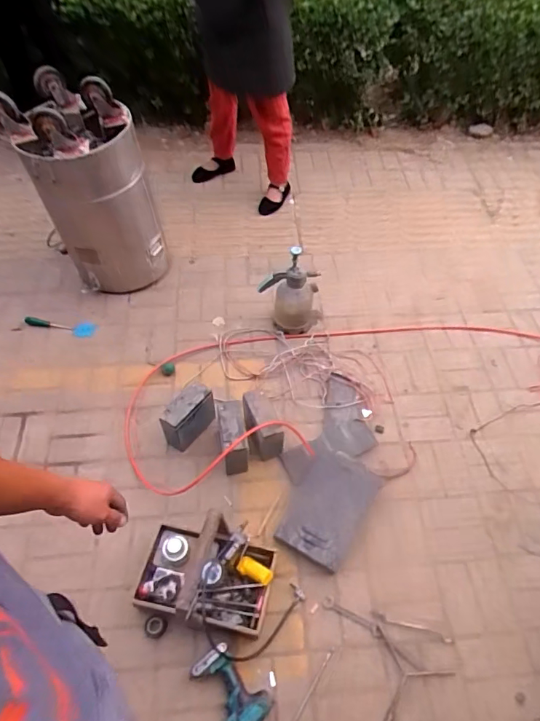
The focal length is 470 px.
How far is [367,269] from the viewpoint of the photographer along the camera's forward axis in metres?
2.146

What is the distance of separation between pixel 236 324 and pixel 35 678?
5.399 ft

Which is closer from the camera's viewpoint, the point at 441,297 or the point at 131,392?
the point at 131,392

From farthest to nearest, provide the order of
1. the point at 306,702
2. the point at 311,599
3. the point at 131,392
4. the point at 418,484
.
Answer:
the point at 131,392 → the point at 418,484 → the point at 311,599 → the point at 306,702

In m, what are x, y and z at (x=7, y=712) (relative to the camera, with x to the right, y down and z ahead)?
(-0.170, 0.228, 0.296)

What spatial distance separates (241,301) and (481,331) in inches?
39.51

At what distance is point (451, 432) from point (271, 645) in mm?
904

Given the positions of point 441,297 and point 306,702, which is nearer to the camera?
point 306,702

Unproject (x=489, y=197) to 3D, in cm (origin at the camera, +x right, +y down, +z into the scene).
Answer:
(119.9, -88.6, 257.8)

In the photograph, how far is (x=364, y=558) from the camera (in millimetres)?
1334

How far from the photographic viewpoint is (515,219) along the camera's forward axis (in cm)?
242.4

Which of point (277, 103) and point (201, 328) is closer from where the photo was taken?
point (201, 328)

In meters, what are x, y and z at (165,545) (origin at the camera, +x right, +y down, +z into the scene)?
(-0.276, 0.492, 1.223)

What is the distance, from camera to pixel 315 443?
1583 millimetres

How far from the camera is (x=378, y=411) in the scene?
1.645 m

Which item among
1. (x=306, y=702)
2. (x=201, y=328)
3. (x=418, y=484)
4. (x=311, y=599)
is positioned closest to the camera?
(x=306, y=702)

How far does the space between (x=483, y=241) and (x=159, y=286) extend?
1.551 metres

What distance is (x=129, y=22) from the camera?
7.547ft

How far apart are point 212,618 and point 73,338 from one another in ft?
3.858

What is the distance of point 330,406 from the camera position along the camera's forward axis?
166.3 centimetres

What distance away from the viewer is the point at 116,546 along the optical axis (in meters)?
1.360

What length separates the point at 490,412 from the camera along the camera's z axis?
1667 mm

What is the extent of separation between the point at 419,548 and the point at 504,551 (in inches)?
10.00
